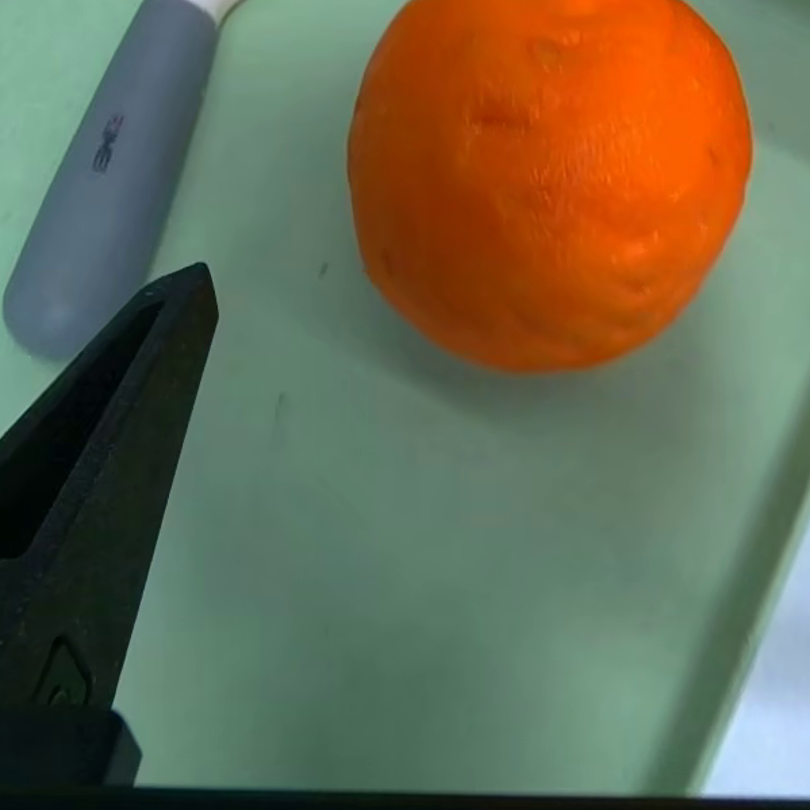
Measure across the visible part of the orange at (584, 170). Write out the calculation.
True size ~ 6.7 cm
Opposite edges: (353, 116), (741, 207)
Apparent size = sqrt((741 - 353)**2 + (207 - 116)**2) = 399 px
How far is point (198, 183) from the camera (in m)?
0.202
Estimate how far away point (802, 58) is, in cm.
21.8
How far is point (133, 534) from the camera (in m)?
0.092
